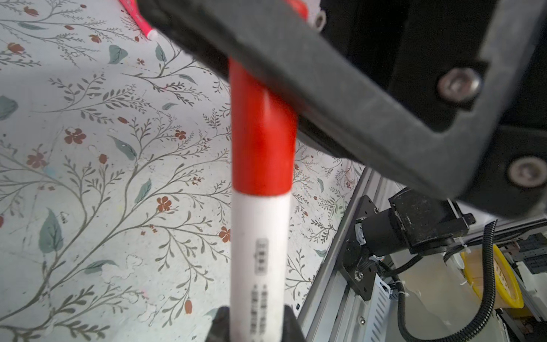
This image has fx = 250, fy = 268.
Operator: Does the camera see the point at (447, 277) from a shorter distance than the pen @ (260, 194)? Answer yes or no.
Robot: no
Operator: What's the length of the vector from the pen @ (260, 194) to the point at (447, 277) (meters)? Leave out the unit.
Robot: 0.724
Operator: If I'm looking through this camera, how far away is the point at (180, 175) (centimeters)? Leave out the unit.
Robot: 26.8
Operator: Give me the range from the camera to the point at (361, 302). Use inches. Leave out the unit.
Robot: 14.4
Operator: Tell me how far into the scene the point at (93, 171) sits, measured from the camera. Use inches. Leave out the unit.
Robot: 8.4
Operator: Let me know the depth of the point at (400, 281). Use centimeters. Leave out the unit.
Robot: 45.5
